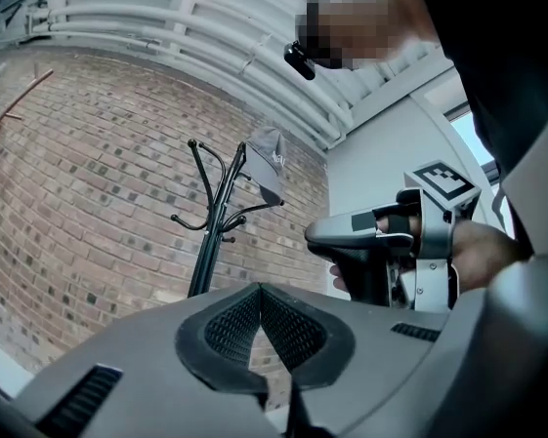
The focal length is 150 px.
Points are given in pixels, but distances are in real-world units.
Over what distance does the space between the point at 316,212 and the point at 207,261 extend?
101.4cm

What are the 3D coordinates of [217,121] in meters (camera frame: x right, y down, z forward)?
(-0.378, -0.675, 0.849)

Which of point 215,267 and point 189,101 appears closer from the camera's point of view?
point 215,267

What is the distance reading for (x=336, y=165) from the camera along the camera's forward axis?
147.9 centimetres

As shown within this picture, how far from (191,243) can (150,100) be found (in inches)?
37.30

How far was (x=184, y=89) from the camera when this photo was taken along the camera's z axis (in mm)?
739

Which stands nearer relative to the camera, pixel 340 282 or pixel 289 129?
pixel 340 282

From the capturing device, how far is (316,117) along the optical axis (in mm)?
1114

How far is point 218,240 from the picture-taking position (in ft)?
1.310

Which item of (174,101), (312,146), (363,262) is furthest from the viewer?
(312,146)

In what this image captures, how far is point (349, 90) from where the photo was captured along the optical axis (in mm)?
1142

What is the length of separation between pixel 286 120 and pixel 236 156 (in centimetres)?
109.5

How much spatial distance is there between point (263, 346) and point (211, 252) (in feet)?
2.289

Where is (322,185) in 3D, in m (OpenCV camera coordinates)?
(0.479, -0.320, 1.398)

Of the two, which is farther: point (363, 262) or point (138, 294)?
point (138, 294)

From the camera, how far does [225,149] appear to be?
2.730 feet

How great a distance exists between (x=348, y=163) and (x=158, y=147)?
1.572 meters

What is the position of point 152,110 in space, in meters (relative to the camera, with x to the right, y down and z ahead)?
(-0.711, -0.653, 0.580)

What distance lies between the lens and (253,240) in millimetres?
803

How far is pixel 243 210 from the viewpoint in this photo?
457 mm

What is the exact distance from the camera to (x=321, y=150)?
161.9 centimetres

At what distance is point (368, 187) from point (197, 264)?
4.330ft

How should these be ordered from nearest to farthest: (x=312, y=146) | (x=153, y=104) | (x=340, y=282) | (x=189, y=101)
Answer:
1. (x=340, y=282)
2. (x=153, y=104)
3. (x=189, y=101)
4. (x=312, y=146)
